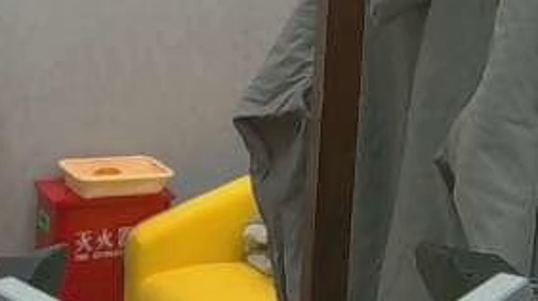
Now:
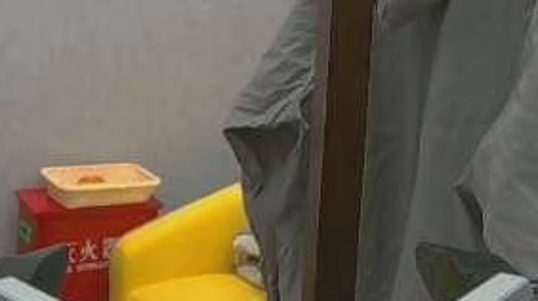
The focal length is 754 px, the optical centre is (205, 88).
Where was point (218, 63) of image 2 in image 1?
[229, 60]
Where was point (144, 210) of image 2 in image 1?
[157, 201]
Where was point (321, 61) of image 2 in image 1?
[319, 57]
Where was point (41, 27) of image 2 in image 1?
[59, 25]
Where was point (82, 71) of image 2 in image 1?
[99, 67]
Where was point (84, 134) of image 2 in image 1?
[101, 128]
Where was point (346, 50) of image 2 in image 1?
[342, 43]
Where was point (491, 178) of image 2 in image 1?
[460, 149]
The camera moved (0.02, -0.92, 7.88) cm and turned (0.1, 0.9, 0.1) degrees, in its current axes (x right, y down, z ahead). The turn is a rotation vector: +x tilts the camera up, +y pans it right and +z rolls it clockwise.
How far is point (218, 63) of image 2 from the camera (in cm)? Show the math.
Same point in image 1: (229, 60)
Lens distortion: small
Without the rotation = (229, 60) rotated by (-0.1, -0.9, -0.1) degrees = (217, 61)
Disparity in y = 61 − 63 = -2 px, too small to triangulate
Depth by eye ≈ 232.2 cm
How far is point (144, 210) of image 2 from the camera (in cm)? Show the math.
Same point in image 1: (157, 201)
Lens distortion: small
Without the rotation = (157, 201) rotated by (-0.1, -0.9, -0.1) degrees = (145, 203)
Disparity in y = 203 − 210 = -7 px, too small to triangulate
Depth by eye ≈ 199.7 cm
